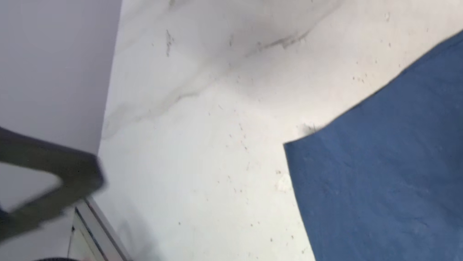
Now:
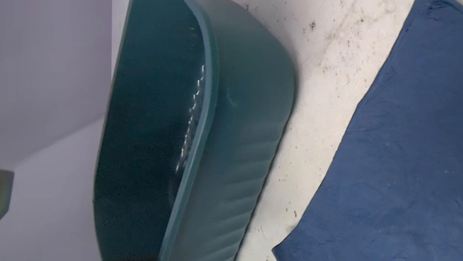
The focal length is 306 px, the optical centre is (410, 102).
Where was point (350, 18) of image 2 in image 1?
out of view
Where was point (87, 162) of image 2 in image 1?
out of view
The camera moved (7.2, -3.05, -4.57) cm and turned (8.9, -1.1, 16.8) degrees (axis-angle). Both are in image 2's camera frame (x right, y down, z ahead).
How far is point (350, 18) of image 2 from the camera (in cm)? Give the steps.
Match in image 1: out of view, so can't triangulate
Depth ≈ 20.2 cm
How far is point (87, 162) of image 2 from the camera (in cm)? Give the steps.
Match in image 1: out of view, so can't triangulate
Depth ≈ 50.0 cm
